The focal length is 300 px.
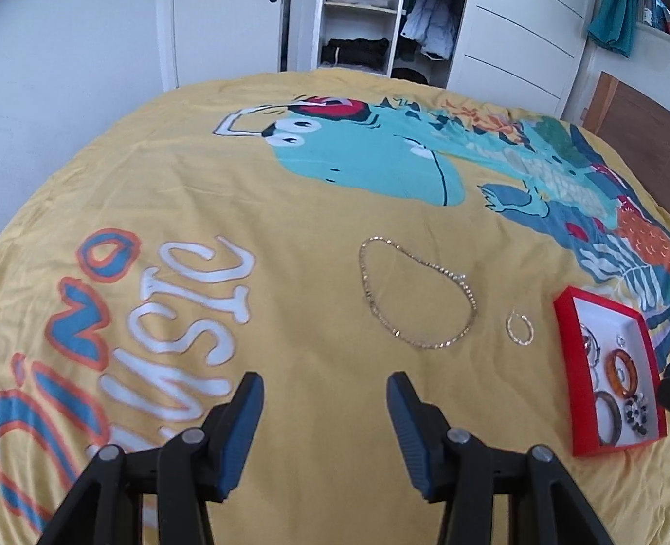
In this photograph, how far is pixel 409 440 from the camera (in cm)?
7.9

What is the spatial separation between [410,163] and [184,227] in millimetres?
376

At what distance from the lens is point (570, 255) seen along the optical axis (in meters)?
0.379

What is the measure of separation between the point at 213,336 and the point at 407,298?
7.43 inches

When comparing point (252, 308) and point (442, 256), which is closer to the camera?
point (252, 308)

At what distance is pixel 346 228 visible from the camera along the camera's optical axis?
350 mm

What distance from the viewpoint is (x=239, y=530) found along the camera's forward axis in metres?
0.137

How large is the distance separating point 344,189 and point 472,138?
1.533 ft

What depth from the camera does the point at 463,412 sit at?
0.219m

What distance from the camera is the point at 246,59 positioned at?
1.496 metres

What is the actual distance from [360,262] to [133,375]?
24.7 cm

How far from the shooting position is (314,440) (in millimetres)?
195

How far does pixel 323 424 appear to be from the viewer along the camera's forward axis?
0.670ft

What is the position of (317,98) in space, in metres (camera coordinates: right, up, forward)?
(-0.042, 0.458, 0.690)

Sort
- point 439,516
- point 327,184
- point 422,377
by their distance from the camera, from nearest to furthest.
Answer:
point 439,516, point 422,377, point 327,184

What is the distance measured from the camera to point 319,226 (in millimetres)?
347

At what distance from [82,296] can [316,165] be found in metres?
0.369

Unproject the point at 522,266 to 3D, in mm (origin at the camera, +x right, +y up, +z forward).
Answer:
(253, 13, 347)

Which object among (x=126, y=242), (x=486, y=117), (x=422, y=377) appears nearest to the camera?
(x=422, y=377)

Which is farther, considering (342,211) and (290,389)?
(342,211)

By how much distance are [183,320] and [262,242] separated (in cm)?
12.3

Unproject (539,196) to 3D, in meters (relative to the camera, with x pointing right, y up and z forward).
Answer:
(0.422, 0.167, 0.499)
